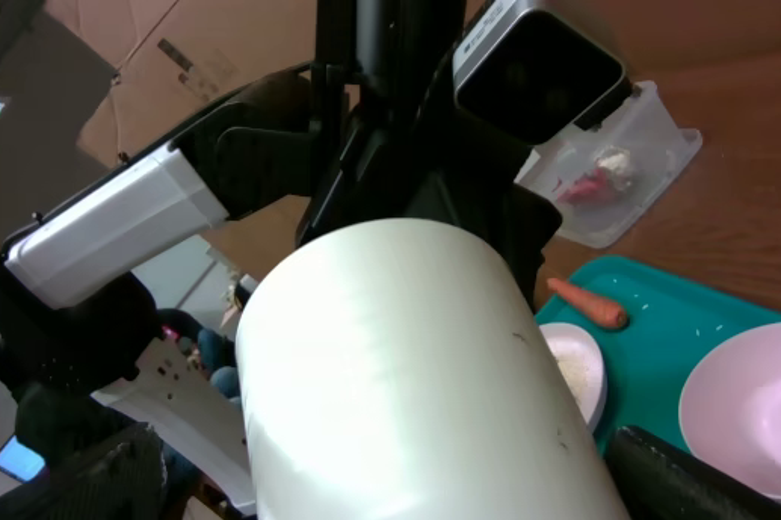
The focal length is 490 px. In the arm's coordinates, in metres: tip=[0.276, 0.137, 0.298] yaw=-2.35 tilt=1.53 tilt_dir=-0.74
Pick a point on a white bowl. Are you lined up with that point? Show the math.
White bowl: at (775, 398)
Going straight down, the gripper lands at: (382, 449)
Error right in the picture ≈ 0.081 m
Error up in the picture ≈ 0.184 m
Picture right, in the arm's axes = (cos(yaw), sin(yaw)) = (cos(-2.35), sin(-2.35)) = (-0.703, -0.711)
Picture up, in the arm's axes = (-sin(yaw), cos(yaw)) = (0.711, -0.703)
Move = error right × picture right + error up × picture up = 0.081 × (-0.703, -0.711) + 0.184 × (0.711, -0.703) = (0.074, -0.187) m
Target = tip + move = (0.276, 0.137) + (0.074, -0.187) = (0.350, -0.050) m
Distance to move = √(0.074² + (-0.187)²) = 0.201 m
Lined up (within 0.02 m)? 0.201 ≥ 0.02, so no
